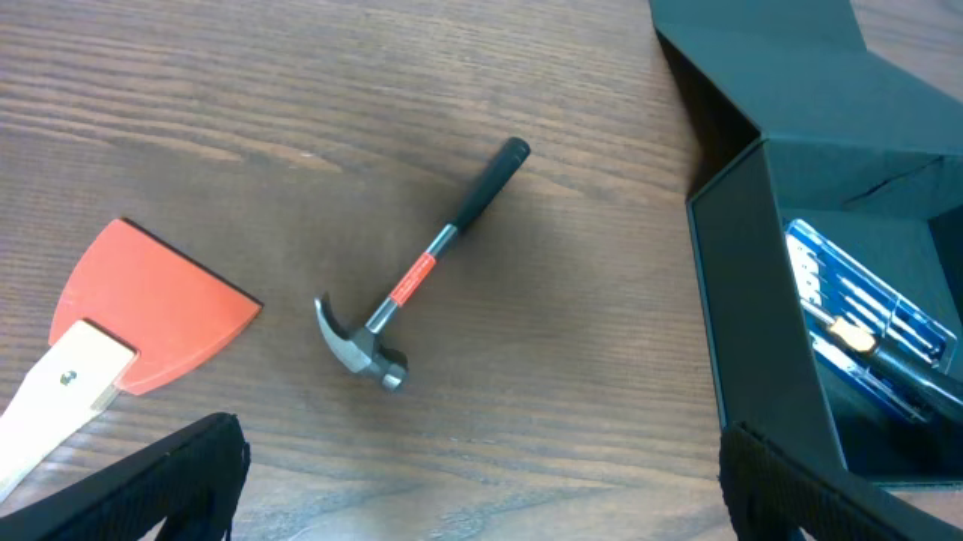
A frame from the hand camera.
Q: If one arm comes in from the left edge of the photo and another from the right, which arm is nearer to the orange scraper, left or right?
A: left
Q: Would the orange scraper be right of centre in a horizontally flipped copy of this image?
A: yes
